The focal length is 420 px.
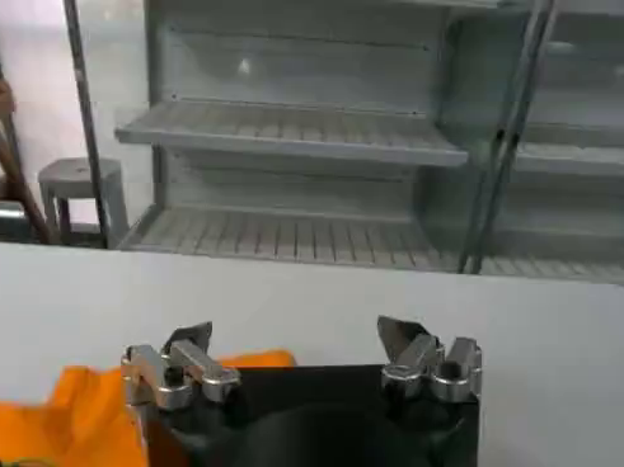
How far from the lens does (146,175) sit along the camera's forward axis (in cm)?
133.1

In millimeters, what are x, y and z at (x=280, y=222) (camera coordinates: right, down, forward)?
(-112, -37, 1450)

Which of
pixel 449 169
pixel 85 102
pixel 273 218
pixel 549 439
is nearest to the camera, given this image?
pixel 549 439

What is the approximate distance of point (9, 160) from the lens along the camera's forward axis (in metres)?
1.317

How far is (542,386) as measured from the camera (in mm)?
305

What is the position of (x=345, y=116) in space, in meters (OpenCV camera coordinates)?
(0.100, -0.363, 1.319)

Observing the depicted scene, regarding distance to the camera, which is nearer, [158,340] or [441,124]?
[158,340]

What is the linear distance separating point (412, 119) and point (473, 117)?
27.0 centimetres

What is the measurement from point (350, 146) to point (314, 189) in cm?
42.7

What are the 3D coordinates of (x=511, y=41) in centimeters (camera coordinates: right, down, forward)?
(43.3, -41.8, 94.2)

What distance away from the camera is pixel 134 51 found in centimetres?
115.5

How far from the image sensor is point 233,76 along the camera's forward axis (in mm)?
1337

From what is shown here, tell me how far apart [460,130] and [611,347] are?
0.948 metres

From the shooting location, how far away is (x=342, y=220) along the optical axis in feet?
4.940

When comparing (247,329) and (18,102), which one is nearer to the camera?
(247,329)

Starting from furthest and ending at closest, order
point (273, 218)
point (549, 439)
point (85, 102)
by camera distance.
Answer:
point (273, 218)
point (85, 102)
point (549, 439)

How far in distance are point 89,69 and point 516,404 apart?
1025mm

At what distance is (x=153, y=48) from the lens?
4.268 feet

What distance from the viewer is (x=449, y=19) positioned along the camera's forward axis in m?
1.249

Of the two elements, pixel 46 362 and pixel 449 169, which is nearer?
pixel 46 362

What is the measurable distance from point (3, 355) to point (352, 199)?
1277 mm

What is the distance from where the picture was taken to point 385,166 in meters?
1.440

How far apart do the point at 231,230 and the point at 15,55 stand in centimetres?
109.0
